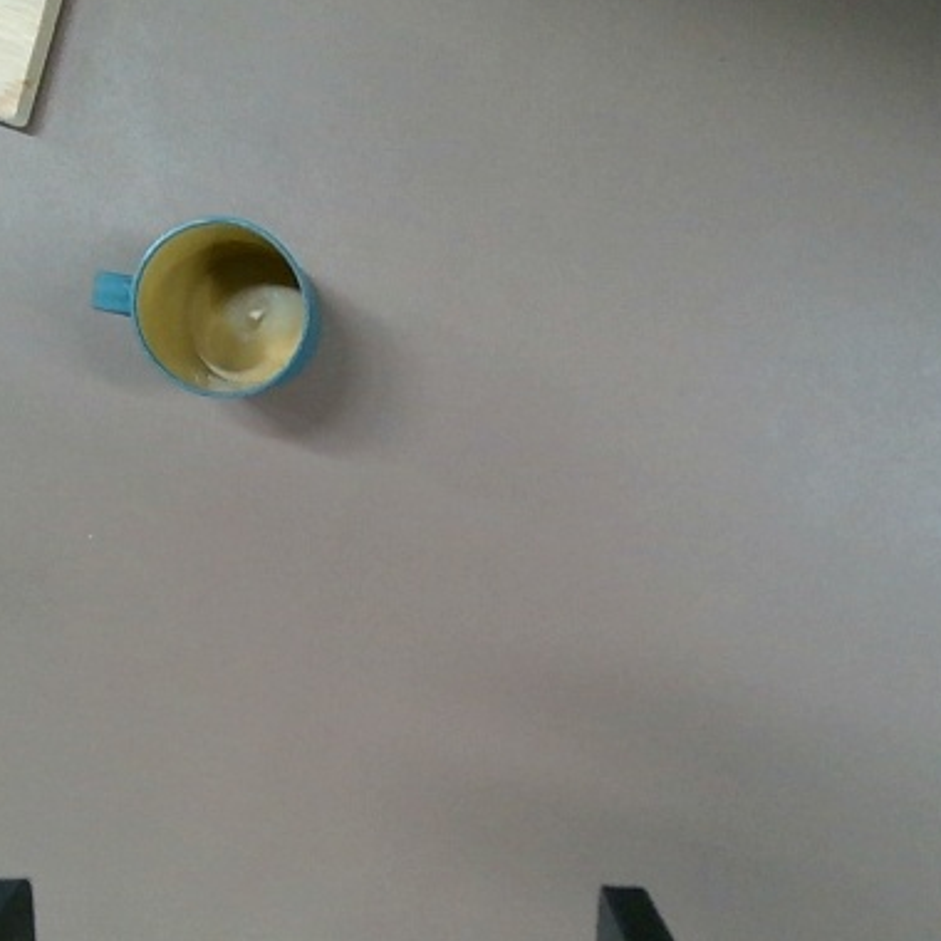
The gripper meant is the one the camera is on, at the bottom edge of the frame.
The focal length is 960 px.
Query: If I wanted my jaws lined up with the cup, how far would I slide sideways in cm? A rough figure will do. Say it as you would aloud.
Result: Eight centimetres to the left.
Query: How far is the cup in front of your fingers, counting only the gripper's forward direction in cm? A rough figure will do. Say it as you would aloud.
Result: Thirty-nine centimetres.
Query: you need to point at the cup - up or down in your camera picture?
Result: Up.
